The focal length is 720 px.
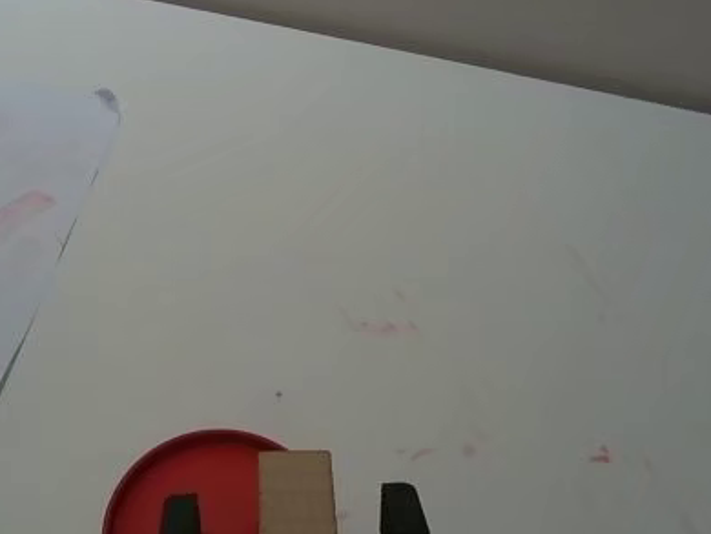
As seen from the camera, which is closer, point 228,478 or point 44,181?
point 228,478

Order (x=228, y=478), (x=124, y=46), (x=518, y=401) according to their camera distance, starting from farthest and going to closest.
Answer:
1. (x=124, y=46)
2. (x=518, y=401)
3. (x=228, y=478)

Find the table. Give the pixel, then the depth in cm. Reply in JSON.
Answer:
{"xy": [456, 259], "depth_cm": 28.3}

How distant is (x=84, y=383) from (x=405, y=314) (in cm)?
11.5

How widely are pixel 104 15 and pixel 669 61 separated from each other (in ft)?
0.917

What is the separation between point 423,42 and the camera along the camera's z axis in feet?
1.271

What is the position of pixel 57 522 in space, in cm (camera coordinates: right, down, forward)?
(-8.7, 7.4, 19.5)

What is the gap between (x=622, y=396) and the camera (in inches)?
10.20

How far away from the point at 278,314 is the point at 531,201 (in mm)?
123

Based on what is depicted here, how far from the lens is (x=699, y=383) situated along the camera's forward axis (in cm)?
26.8

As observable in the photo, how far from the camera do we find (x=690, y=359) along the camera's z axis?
27.4cm

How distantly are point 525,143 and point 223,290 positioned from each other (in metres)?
0.158

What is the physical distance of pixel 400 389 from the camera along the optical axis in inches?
9.62

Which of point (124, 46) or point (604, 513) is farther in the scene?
point (124, 46)

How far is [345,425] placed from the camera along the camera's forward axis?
0.761 ft

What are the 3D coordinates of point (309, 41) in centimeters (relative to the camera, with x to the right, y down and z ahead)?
(-2.3, -10.9, 35.7)

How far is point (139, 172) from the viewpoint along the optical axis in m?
0.282

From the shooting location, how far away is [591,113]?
1.161 ft
